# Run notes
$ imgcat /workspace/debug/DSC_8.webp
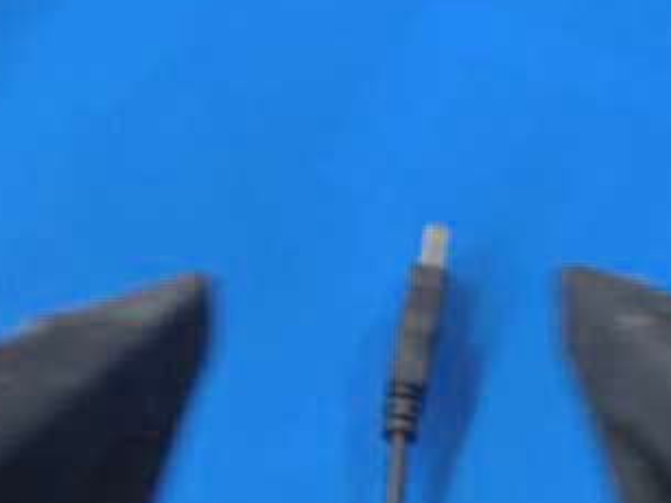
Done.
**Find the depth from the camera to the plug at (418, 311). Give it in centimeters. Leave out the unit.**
26.6

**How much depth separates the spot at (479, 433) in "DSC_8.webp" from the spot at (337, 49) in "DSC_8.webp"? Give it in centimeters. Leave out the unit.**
6.1

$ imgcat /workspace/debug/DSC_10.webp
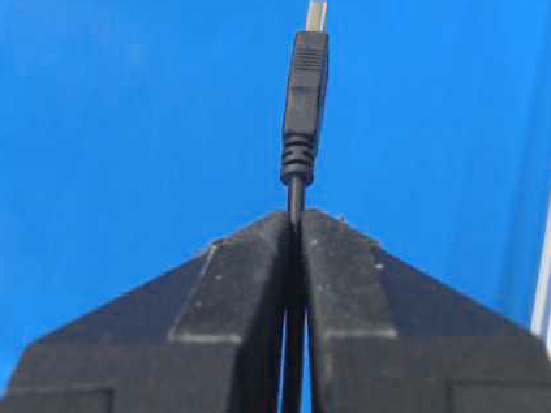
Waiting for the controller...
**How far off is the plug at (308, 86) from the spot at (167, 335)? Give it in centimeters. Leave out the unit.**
9.4

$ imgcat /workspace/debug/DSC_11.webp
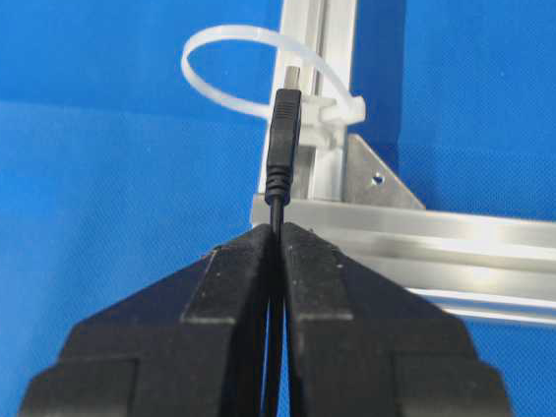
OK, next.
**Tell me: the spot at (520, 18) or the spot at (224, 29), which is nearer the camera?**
spot at (224, 29)

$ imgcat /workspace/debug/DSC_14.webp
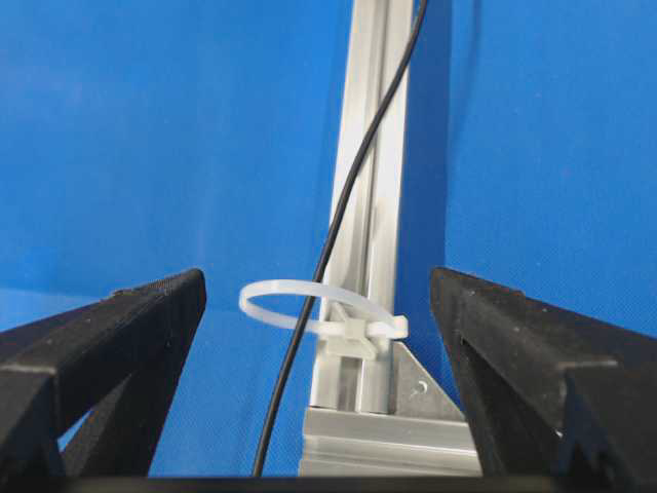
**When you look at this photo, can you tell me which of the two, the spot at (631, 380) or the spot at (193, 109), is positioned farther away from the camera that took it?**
spot at (193, 109)

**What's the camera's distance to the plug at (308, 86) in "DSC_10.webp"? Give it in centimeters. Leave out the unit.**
16.9

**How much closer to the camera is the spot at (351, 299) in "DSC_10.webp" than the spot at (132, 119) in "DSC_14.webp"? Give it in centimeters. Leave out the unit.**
24.5

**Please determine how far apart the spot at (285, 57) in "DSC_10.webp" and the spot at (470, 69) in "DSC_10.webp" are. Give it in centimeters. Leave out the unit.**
6.0

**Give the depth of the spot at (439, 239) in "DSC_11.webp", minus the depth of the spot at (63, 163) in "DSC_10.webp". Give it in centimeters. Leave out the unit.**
-5.0

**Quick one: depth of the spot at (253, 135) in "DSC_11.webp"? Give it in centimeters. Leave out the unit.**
26.5

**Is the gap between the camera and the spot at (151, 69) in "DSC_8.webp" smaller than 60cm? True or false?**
True.

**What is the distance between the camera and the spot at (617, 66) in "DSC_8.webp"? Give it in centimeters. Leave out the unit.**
32.2

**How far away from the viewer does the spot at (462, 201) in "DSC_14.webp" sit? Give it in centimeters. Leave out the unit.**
31.6

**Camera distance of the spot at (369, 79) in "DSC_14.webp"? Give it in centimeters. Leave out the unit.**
30.9

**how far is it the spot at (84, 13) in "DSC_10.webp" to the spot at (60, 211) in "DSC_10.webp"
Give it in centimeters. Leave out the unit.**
7.4

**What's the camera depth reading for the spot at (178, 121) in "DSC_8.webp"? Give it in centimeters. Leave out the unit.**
31.2

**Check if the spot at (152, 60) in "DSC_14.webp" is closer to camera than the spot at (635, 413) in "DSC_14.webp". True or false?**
False.

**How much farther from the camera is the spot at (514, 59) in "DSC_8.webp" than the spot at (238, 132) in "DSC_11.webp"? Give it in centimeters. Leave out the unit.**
5.8

